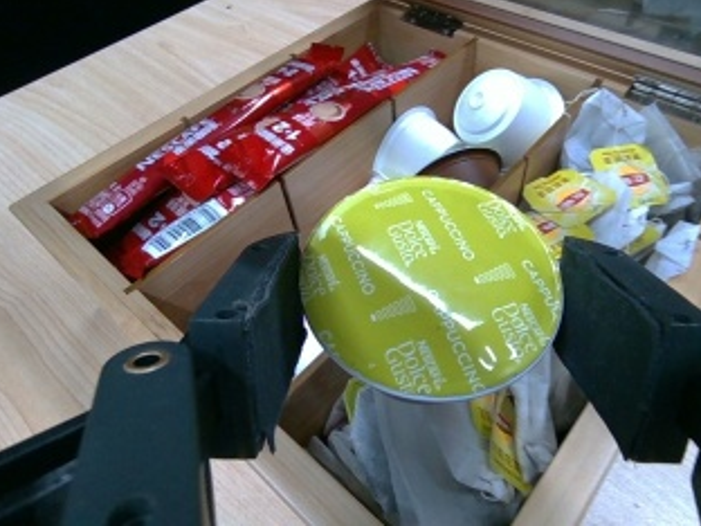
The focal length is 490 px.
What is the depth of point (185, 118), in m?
0.226
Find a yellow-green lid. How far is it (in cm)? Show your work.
Location: (432, 288)
Endpoints: (302, 288), (560, 288)
Span in pixels = 560 − 302 = 258 px
Actual span ≈ 4.7 cm
Distance from the camera = focal length × actual span ÷ span in pixels = 490 × 4.7 ÷ 258 = 8.9 cm
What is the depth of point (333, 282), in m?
0.087
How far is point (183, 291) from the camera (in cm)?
18.1
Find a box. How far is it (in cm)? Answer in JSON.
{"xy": [517, 37], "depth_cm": 24.1}
